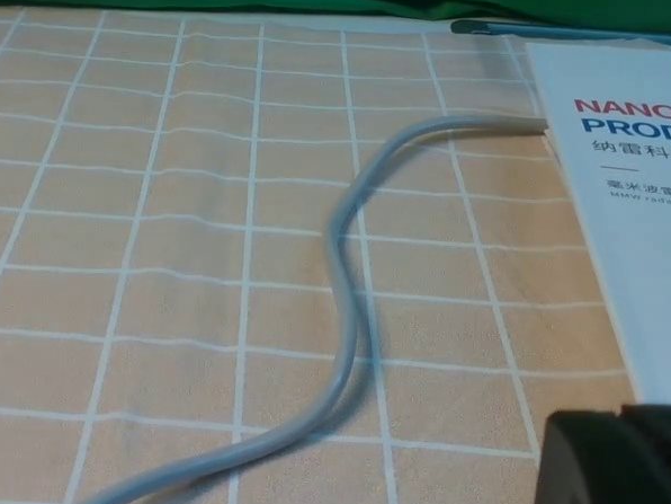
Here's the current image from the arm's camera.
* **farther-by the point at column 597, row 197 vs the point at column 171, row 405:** 7 centimetres
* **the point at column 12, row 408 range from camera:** 30 centimetres
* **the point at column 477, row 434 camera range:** 31 centimetres
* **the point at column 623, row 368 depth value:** 34 centimetres
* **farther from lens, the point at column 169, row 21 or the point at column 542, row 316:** The point at column 169, row 21
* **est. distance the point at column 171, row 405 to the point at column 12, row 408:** 5 centimetres
